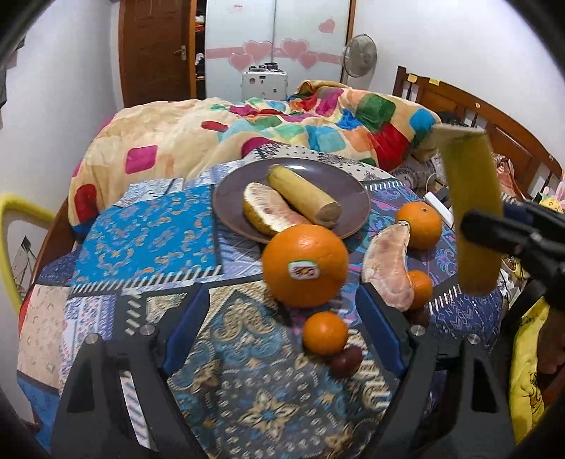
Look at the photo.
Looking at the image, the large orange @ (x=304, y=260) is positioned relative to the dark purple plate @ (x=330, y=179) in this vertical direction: down.
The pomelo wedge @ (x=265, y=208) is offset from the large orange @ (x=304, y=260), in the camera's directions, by 3 centimeters to the left, 4 centimeters up and 8 centimeters forward.
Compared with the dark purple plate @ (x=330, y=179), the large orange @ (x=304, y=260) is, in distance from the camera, closer.
